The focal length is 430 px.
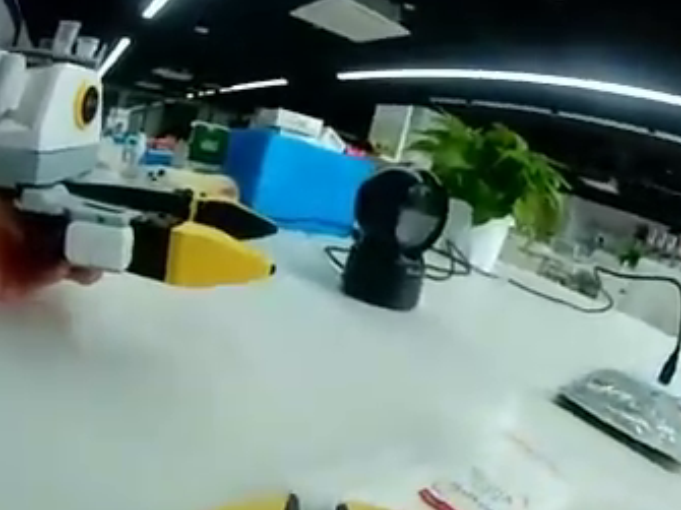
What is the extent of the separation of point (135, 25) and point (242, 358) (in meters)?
6.341

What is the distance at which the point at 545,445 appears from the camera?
0.675 feet

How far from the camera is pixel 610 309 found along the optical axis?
2.822 ft

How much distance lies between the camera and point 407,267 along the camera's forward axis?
406 mm

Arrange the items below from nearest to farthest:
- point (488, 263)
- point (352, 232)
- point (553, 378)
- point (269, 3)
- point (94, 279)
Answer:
point (94, 279) < point (553, 378) < point (352, 232) < point (488, 263) < point (269, 3)

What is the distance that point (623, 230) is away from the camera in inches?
180.41

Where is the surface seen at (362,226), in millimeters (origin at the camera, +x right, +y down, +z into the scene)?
(22, -27, 414)

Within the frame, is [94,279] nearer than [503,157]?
Yes

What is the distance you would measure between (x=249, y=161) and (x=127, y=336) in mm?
510

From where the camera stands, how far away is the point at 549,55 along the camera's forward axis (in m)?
3.428

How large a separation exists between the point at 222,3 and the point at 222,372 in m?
5.120

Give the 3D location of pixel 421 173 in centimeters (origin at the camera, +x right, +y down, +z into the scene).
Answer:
(7.8, -7.9, 40.4)

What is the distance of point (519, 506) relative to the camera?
147 millimetres

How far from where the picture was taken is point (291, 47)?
508.8 cm

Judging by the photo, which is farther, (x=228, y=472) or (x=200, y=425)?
(x=200, y=425)

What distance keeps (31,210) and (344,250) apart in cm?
49.8

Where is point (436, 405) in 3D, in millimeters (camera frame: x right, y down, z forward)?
(55, 86, 233)

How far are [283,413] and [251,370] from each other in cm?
4.1

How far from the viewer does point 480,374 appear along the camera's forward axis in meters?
0.295

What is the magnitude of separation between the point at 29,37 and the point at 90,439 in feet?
22.492

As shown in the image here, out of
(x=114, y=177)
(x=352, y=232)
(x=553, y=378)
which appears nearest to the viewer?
(x=114, y=177)

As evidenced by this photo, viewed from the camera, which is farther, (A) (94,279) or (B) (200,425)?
(A) (94,279)

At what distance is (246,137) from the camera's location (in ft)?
2.305
